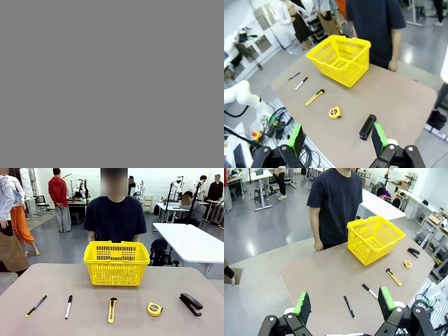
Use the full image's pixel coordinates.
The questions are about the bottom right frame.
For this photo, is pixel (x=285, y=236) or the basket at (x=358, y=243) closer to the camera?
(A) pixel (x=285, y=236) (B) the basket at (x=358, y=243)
(B)
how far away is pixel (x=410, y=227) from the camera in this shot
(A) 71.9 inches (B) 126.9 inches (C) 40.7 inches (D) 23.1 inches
(B)
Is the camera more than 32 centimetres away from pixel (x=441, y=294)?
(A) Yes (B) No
(A)
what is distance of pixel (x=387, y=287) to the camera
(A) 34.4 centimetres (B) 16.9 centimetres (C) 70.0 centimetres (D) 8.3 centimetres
(C)
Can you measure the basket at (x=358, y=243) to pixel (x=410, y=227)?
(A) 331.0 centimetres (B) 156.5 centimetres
(A)
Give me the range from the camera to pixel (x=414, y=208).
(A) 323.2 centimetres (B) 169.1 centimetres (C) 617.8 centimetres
(A)
